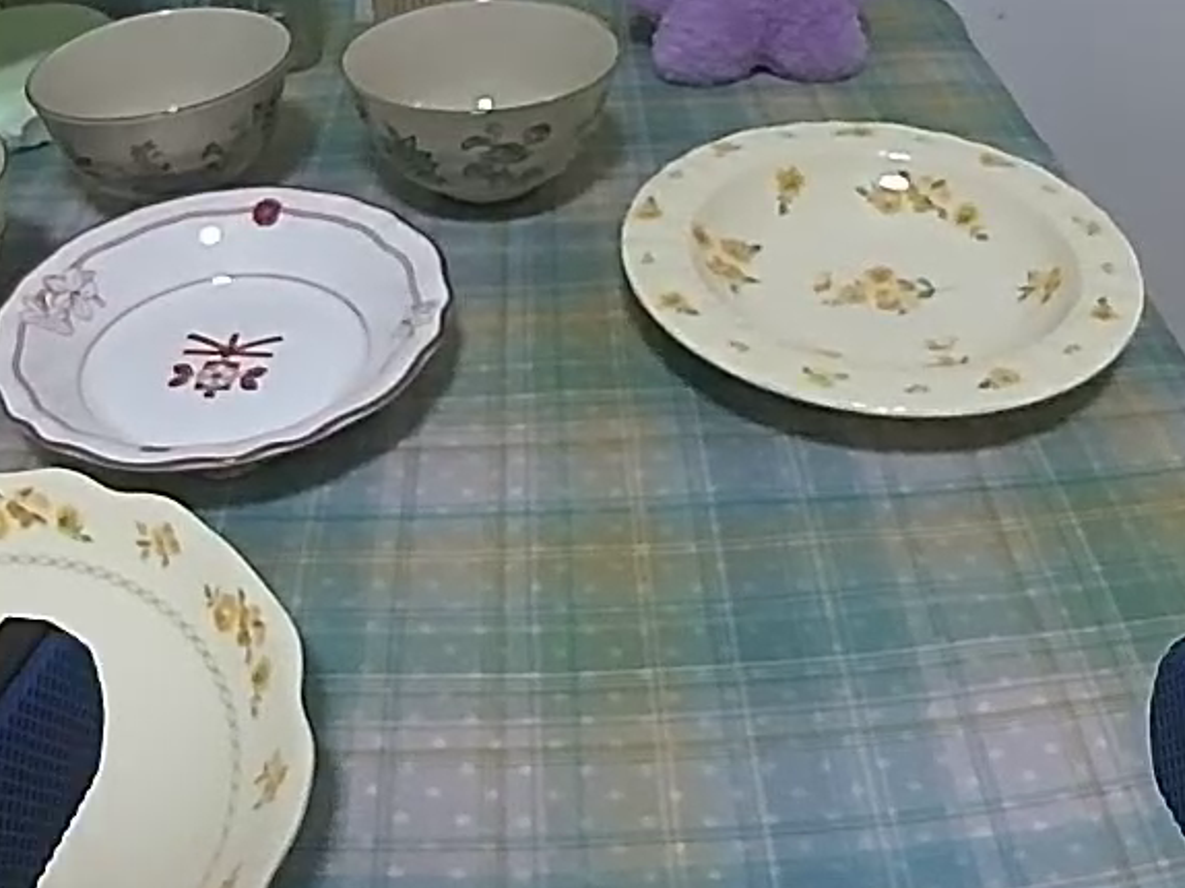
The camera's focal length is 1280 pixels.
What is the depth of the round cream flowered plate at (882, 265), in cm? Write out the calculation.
Real size ≈ 20.6 cm
Edge pixels: (625, 226), (1143, 316)
Apparent size = √((1143 - 625)² + (316 - 226)²) = 526 px
Distance from the camera = focal length · real size / apparent size = 1280 · 20.6 / 526 = 50.1 cm
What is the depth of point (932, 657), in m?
0.36
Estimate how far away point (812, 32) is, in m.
0.69
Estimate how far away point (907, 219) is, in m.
0.55
